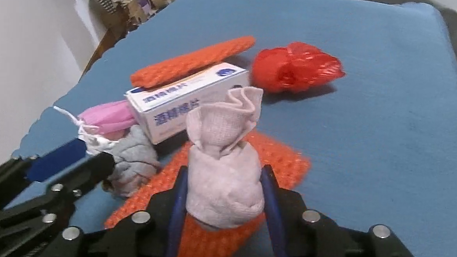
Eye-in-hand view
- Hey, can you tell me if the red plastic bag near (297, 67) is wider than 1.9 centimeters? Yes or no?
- Yes.
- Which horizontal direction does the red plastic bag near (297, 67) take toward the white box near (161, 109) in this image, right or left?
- Left.
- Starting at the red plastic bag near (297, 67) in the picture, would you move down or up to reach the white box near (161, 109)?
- Down.
